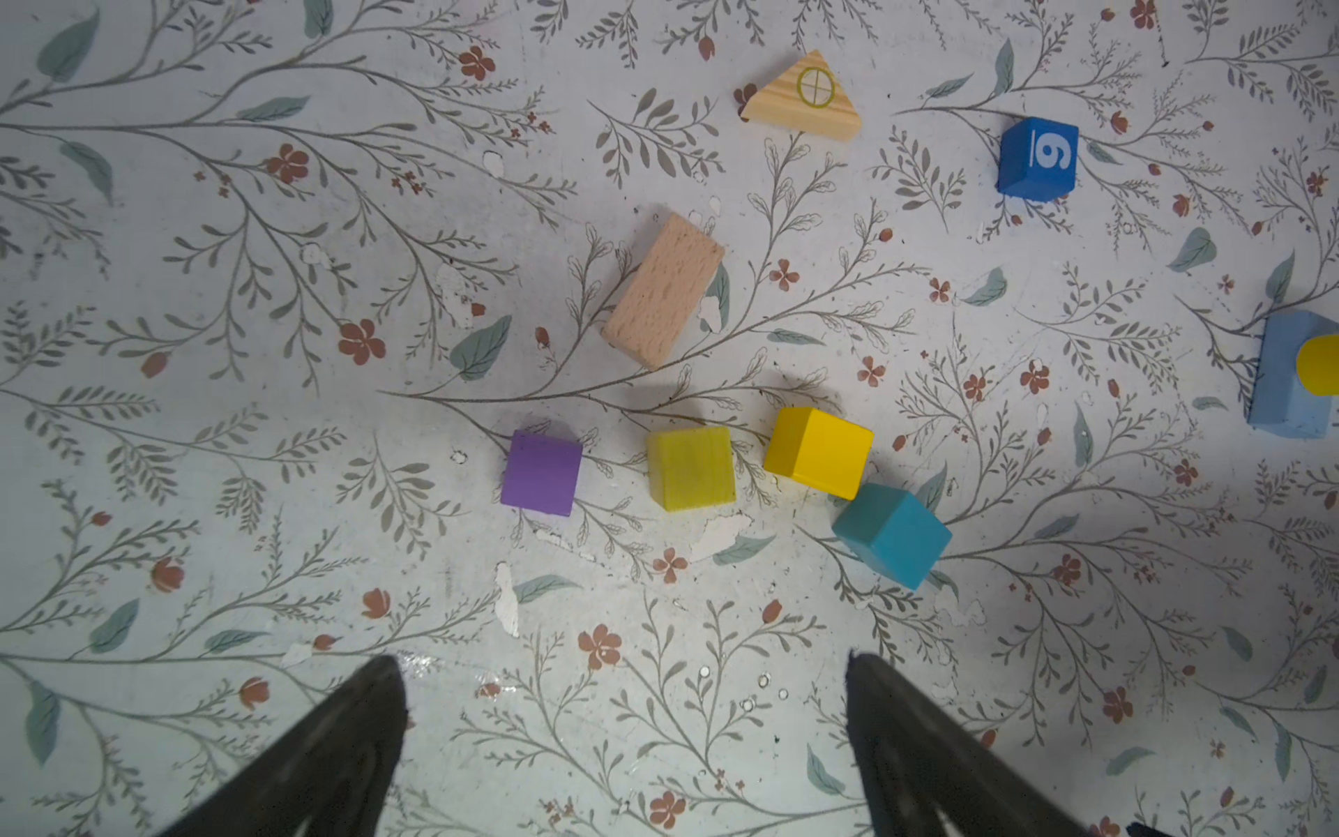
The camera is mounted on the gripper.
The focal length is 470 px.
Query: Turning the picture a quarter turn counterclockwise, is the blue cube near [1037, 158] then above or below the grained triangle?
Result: above
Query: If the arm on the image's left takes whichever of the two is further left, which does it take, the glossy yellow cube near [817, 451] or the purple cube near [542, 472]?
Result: the purple cube
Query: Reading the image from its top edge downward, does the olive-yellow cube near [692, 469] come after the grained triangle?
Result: yes
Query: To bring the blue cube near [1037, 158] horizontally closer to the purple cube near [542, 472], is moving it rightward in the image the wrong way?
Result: yes
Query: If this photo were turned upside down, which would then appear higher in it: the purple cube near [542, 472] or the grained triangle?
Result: the purple cube
